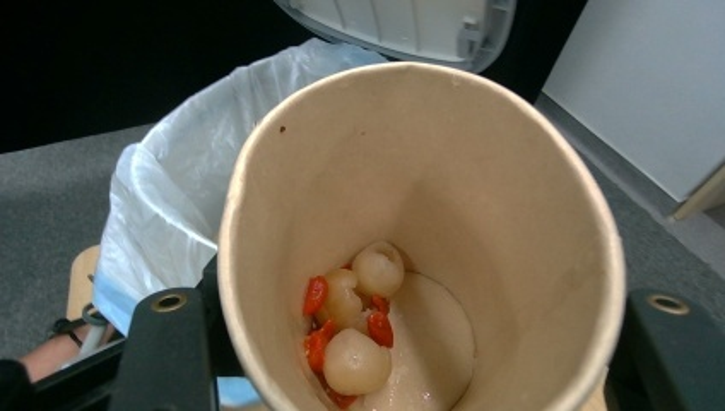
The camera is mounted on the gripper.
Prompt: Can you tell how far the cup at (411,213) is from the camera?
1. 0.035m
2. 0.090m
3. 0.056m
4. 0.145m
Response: 4.

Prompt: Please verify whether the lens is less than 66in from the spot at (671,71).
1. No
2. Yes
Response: 2.

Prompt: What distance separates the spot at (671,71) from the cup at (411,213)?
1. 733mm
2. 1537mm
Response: 2.

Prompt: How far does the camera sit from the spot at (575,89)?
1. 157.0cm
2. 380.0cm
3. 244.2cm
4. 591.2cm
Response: 1.

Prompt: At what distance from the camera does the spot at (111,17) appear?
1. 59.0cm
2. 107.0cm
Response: 2.

